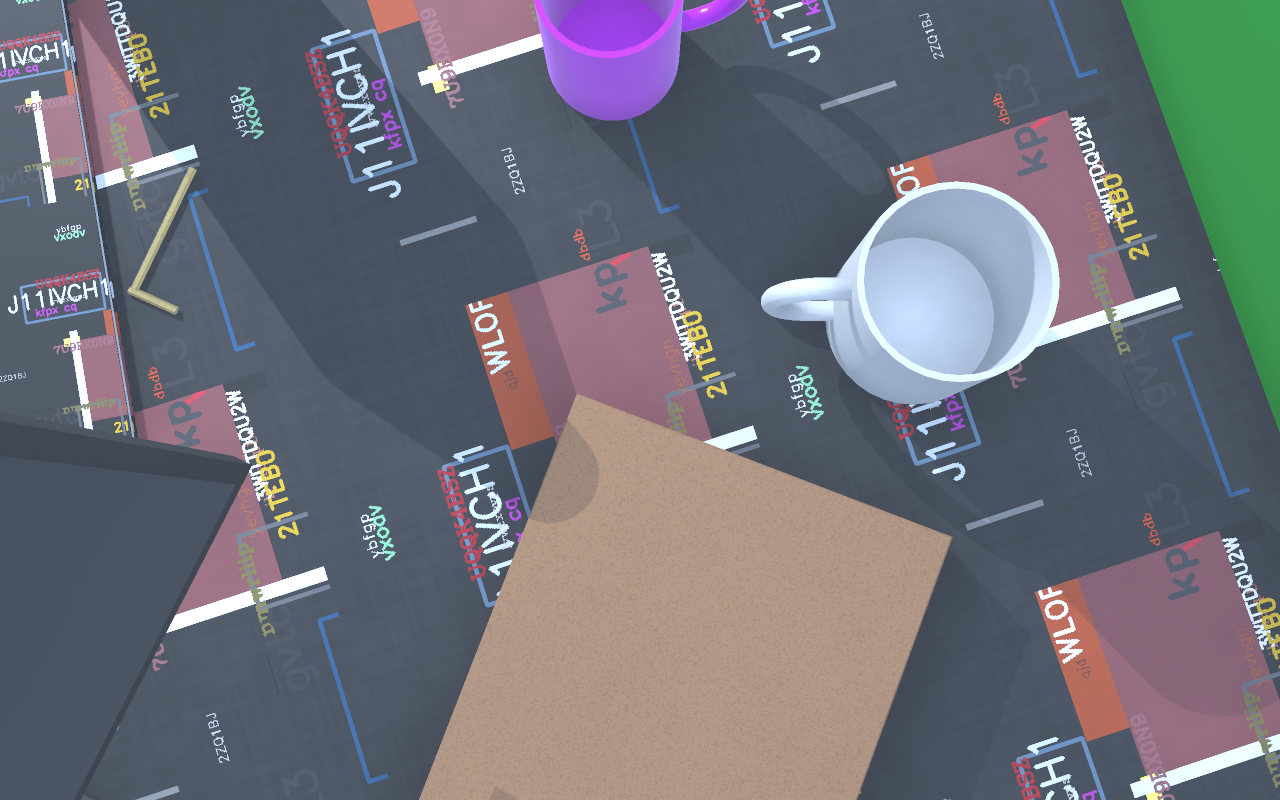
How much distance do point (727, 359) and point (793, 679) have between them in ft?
0.53

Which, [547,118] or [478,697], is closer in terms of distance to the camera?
[478,697]

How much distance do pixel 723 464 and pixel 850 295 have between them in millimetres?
106

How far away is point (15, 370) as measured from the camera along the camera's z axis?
0.74 m

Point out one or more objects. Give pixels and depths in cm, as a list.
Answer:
- mug (934,294): 75.2 cm

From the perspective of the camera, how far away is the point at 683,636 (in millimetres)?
705

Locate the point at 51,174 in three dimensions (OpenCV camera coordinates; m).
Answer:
(-0.293, -0.112, 0.752)

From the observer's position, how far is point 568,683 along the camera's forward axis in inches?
27.68

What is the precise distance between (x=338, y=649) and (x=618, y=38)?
33.5cm

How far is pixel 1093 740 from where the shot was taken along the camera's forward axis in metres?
0.74

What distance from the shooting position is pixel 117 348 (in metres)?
0.74

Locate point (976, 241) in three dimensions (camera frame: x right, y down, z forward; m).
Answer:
(0.160, -0.075, 0.720)

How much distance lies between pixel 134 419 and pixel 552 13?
0.943ft

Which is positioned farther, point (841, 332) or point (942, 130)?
point (942, 130)

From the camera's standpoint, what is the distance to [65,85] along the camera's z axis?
2.481 feet

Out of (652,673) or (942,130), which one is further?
(942,130)

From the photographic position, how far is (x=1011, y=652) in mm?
740

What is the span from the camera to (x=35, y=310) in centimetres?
74.6
